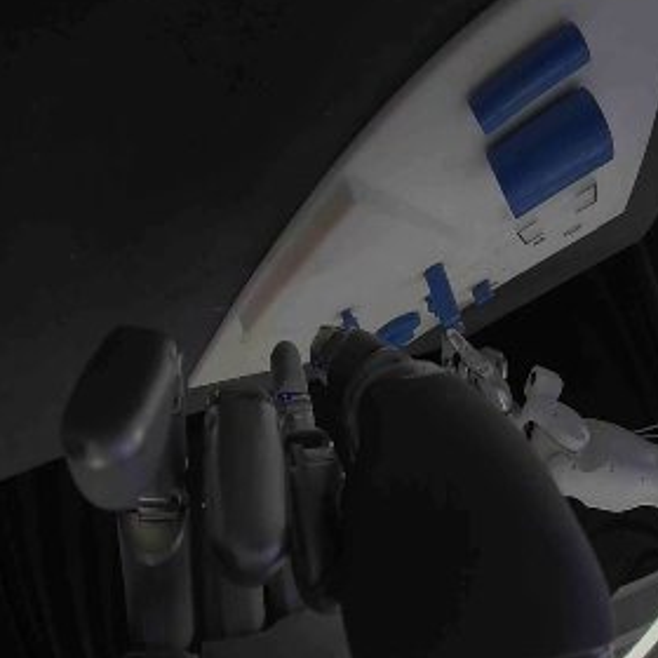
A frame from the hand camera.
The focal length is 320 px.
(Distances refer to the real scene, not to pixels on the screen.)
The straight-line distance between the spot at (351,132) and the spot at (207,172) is 57 mm.
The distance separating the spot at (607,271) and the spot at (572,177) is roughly 786 mm.
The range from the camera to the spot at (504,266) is 365 mm.
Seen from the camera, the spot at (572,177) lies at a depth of 125 mm.
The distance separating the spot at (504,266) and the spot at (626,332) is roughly 593 mm.
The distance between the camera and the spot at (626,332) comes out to 602 mm.
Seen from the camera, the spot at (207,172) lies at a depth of 113 mm.
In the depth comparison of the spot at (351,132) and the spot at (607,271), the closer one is the spot at (351,132).
